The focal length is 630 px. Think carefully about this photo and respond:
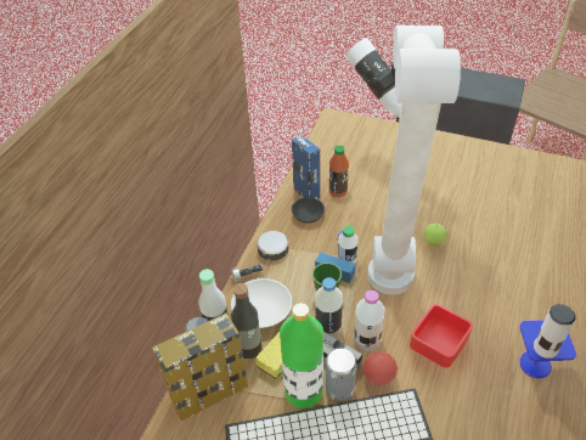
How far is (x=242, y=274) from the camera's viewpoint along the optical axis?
163.8 cm

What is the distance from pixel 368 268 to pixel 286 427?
48.1cm

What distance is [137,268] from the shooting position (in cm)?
179.8

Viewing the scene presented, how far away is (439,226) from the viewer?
169.0cm

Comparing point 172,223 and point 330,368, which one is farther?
point 172,223

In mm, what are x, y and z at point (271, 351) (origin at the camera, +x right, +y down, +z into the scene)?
(-49, 306, 1448)

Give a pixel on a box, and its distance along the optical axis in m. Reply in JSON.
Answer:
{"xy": [305, 168], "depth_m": 1.768}

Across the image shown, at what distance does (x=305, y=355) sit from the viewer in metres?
1.23

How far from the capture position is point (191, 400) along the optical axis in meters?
1.34

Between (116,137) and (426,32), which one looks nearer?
(426,32)

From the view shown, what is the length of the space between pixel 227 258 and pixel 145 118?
3.024 feet

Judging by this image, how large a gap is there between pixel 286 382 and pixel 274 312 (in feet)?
0.84

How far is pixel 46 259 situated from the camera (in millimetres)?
1399

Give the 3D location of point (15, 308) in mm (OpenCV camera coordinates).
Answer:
(-580, 185, 1334)

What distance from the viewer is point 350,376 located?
132.6 cm

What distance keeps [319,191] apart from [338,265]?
30.1 cm

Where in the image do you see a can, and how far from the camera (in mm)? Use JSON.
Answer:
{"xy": [272, 246], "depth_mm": 1683}

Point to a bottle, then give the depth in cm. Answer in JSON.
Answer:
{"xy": [246, 322], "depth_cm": 137.9}

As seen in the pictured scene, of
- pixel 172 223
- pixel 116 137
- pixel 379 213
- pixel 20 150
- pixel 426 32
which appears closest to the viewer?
pixel 20 150

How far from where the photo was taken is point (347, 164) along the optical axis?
70.38 inches
